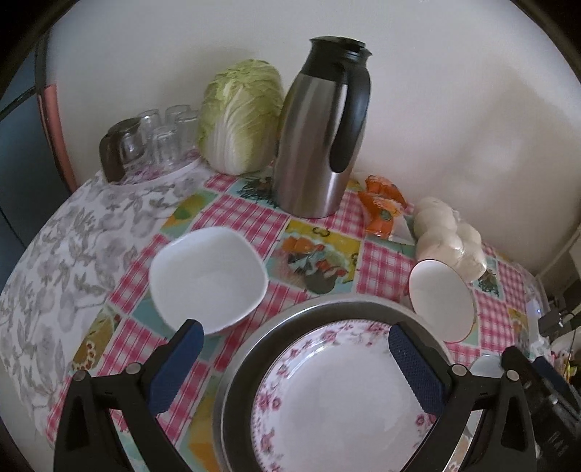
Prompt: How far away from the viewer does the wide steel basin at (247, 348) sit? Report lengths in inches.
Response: Approximately 6.4 in

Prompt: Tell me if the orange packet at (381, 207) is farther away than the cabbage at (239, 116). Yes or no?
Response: Yes

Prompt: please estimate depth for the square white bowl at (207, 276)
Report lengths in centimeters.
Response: Approximately 25.4 cm

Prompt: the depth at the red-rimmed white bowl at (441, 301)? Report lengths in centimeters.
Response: Approximately 25.9 cm

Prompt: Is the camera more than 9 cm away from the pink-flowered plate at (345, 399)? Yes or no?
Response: Yes

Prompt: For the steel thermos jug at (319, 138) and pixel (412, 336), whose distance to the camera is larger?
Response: The steel thermos jug at (319, 138)

